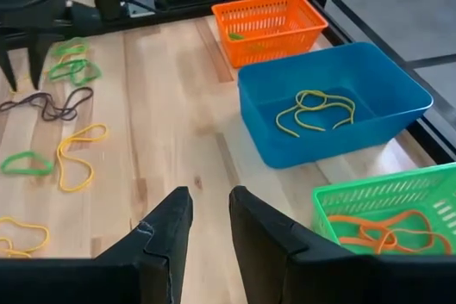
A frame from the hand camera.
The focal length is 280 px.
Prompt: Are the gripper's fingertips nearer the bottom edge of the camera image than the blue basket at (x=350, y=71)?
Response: Yes

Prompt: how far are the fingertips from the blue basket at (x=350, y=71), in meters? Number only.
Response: 0.377

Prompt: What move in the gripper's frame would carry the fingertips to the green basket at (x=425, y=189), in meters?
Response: right by 0.226, down by 0.077, forward by 0.150

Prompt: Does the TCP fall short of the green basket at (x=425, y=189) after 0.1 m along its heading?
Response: Yes

